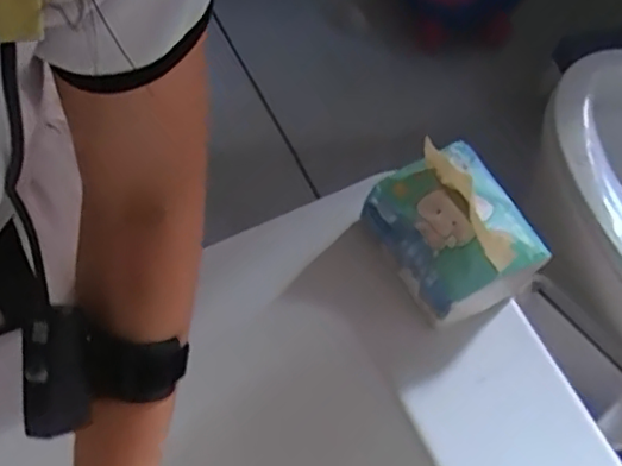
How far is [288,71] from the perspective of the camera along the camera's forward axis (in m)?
2.105

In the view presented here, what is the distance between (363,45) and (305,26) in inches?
7.40

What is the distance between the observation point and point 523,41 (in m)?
1.667

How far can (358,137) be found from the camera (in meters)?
2.073

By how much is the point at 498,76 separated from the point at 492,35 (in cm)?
10.1

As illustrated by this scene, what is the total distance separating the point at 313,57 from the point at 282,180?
2.031ft

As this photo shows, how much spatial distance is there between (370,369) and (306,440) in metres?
0.093

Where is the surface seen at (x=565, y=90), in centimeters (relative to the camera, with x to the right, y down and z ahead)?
(41.1, -23.0, 116.3)

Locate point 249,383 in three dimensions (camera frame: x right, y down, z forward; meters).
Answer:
(-0.056, 0.135, 0.637)

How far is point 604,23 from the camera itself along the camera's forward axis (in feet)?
5.003

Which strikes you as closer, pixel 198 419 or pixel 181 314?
pixel 181 314

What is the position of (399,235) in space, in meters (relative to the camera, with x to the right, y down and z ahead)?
(0.068, 0.002, 0.553)

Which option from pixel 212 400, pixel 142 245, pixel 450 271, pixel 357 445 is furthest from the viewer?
pixel 212 400

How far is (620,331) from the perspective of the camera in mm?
1080

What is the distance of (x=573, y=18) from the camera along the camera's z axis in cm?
156.8

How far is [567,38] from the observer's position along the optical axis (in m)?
1.602

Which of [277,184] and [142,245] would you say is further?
[277,184]

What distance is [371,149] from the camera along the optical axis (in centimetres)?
205.7

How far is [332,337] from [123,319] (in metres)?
0.232

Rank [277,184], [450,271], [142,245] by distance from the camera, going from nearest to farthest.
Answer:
[142,245] → [450,271] → [277,184]

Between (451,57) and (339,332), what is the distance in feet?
4.437

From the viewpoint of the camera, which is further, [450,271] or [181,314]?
[450,271]

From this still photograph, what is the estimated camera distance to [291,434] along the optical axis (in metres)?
0.616
